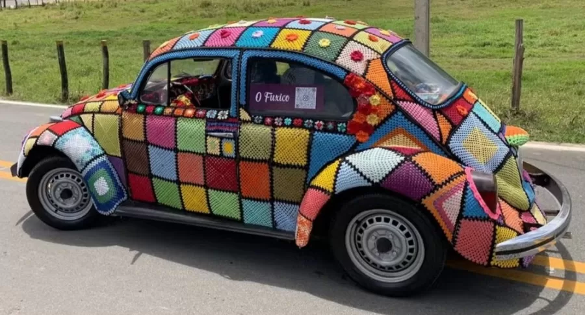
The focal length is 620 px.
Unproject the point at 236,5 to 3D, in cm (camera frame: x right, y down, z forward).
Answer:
(-367, -1004, 4072)

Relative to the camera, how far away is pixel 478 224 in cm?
370

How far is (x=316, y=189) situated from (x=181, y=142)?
1198 mm

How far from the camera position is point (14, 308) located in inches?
161

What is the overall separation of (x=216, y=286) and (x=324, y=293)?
0.76 metres

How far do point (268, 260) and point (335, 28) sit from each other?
1.82m

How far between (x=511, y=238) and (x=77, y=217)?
3530mm

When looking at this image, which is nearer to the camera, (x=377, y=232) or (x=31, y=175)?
(x=377, y=232)

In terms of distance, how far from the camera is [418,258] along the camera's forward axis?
156 inches

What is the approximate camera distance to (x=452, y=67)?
16.3 metres

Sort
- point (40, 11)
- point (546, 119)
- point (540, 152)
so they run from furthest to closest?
1. point (40, 11)
2. point (546, 119)
3. point (540, 152)

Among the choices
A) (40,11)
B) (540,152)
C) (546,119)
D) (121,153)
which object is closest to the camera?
(121,153)

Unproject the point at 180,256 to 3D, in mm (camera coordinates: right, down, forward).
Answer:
(-876, 772, 4820)

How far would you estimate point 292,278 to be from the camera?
4.41 m

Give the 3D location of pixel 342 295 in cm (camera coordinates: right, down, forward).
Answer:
(34, 93, 416)

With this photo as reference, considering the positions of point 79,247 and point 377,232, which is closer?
point 377,232

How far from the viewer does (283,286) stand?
4305 millimetres

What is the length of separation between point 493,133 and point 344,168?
1.13 meters

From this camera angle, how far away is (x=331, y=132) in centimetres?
416

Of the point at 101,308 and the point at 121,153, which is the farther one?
the point at 121,153

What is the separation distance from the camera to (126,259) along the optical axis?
189 inches

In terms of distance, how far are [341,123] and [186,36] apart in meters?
1.58

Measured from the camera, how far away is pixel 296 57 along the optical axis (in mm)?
4332
